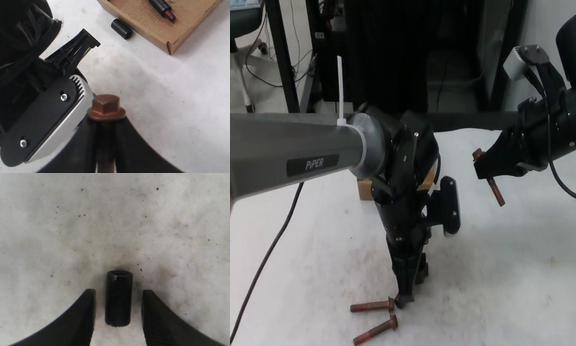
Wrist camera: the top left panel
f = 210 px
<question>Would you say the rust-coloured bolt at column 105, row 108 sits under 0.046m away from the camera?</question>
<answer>no</answer>
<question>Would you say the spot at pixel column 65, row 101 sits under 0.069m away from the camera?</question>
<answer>no</answer>
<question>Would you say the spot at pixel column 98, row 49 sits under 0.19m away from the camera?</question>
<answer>no</answer>
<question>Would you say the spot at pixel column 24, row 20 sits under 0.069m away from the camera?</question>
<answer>no</answer>
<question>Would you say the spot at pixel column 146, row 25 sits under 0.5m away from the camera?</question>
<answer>yes</answer>
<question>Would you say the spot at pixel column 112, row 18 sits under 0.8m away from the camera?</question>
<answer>yes</answer>
